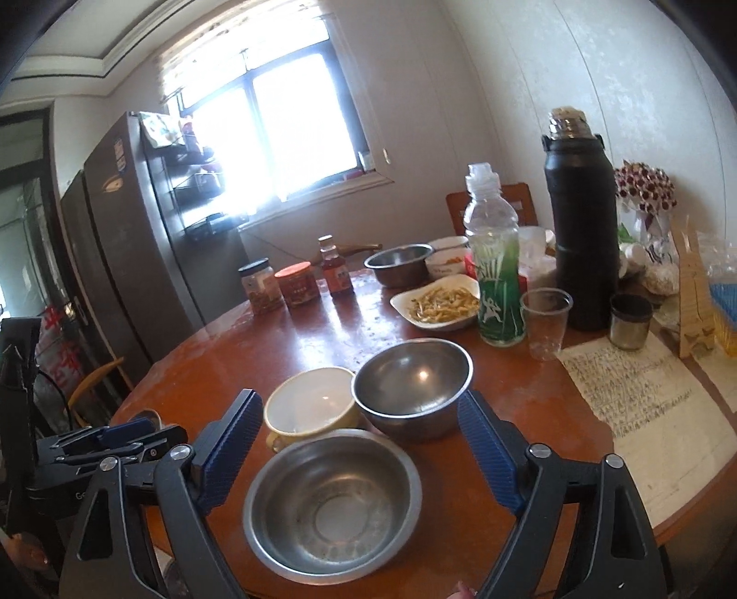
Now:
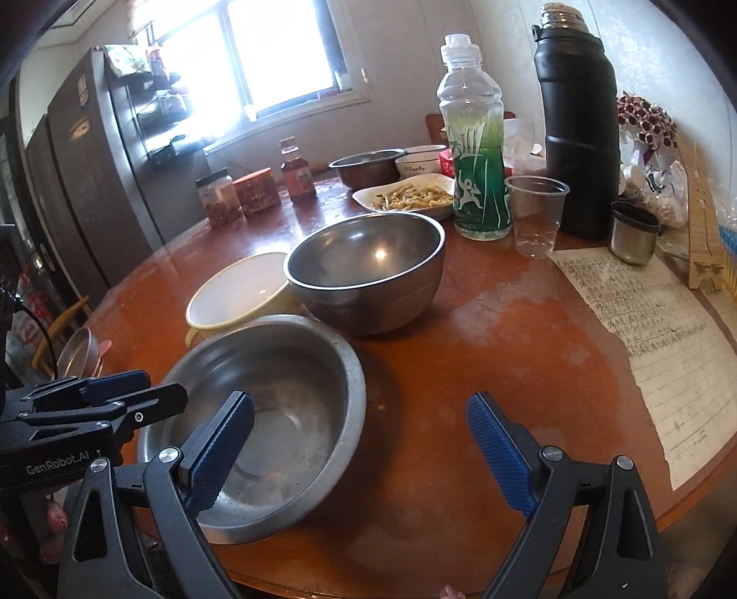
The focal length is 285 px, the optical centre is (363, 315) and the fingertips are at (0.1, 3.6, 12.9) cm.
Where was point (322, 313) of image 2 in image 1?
[383, 428]
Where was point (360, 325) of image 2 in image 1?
[413, 437]
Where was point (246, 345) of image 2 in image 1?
[323, 451]
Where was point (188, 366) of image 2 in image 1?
[277, 466]
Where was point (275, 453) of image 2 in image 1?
[351, 526]
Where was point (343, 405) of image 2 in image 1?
[405, 496]
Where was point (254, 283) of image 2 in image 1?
[318, 390]
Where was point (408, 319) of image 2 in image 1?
[447, 428]
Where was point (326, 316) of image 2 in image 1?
[387, 431]
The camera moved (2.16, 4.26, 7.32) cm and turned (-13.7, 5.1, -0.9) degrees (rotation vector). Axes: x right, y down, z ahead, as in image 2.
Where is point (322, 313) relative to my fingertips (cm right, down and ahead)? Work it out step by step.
In image 1: (383, 428)
Lens distortion: too large to triangulate
Estimated depth ≈ 18.3 cm
Right of the camera = (x − centre x) × depth ÷ focal length = (322 − 363) × 18.3 ÷ 285 = -2.6 cm
Down from the camera = (y − centre y) × depth ÷ focal length = (313 − 315) × 18.3 ÷ 285 = -0.1 cm
Offset = (right, down, depth) − fingertips = (-2.6, -0.1, 18.3) − (0.1, 3.6, 12.9) = (-2.7, -3.7, 5.4) cm
If I closed now, would that point be between the fingertips? no
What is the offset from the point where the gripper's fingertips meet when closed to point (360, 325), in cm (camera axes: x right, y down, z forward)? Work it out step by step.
In image 1: (413, 437)
Lens distortion: too large to triangulate
Estimated depth ≈ 18.2 cm
Right of the camera = (x − centre x) × depth ÷ focal length = (360 − 363) × 18.2 ÷ 285 = -0.2 cm
Down from the camera = (y − centre y) × depth ÷ focal length = (325 − 315) × 18.2 ÷ 285 = 0.6 cm
Offset = (right, down, depth) − fingertips = (-0.2, 0.6, 18.2) − (0.1, 3.6, 12.9) = (-0.3, -3.0, 5.3) cm
If I closed now, would that point be between the fingertips? no
